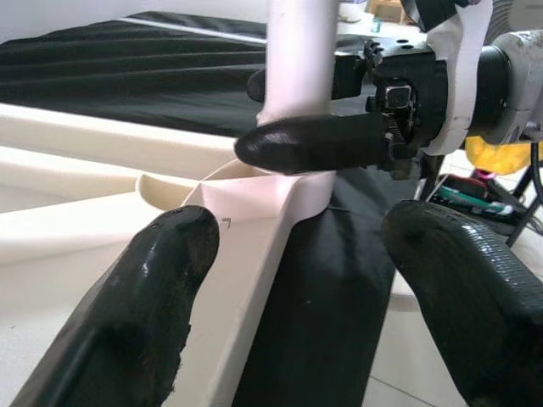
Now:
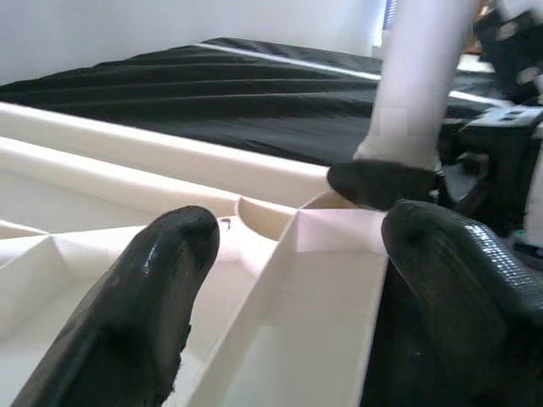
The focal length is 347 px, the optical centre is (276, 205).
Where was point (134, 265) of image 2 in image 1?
on the gripper
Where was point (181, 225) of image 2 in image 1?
on the gripper
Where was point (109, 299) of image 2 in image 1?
on the gripper
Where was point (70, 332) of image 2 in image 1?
on the gripper
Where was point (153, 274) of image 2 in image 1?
on the gripper
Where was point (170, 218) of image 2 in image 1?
on the gripper
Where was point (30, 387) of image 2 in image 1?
on the gripper
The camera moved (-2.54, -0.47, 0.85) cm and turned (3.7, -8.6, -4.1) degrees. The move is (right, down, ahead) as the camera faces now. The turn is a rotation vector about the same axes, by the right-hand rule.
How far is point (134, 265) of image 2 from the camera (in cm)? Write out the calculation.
In image 1: it moves with the camera, so can't triangulate
Depth ≈ 6.3 cm
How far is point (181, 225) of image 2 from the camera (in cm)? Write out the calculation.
In image 1: it moves with the camera, so can't triangulate
Depth ≈ 7.9 cm
